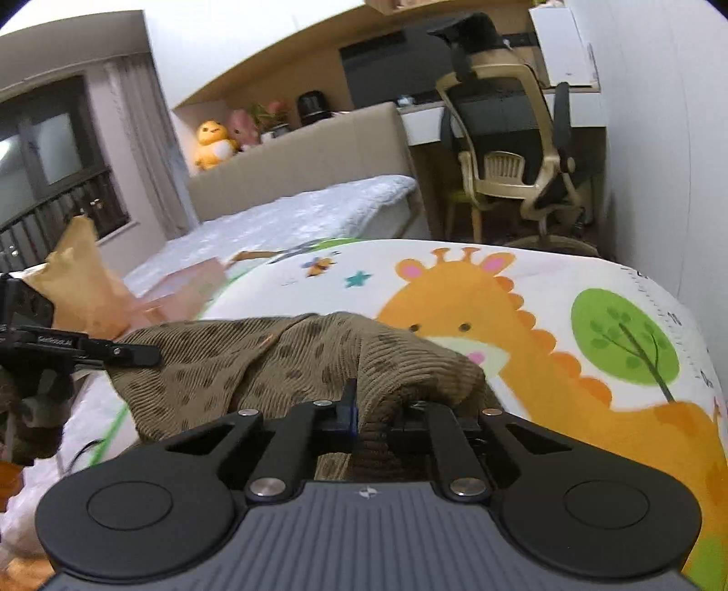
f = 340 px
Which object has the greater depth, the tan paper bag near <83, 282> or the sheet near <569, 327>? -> The tan paper bag
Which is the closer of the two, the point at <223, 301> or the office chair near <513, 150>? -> The point at <223, 301>
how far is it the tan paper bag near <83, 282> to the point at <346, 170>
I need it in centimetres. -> About 123.7 cm
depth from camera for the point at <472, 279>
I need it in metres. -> About 0.443 m
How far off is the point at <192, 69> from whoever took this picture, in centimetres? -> About 151.7 cm
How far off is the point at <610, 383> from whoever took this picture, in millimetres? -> About 241 mm
